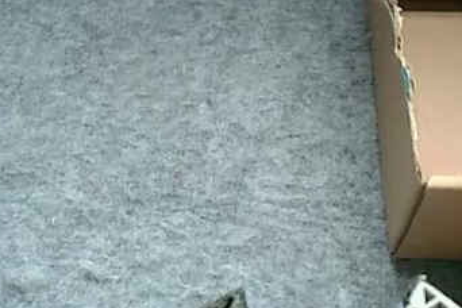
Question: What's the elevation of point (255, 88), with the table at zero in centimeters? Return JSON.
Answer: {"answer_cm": 0.0}

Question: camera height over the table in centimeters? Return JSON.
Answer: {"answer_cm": 19.9}

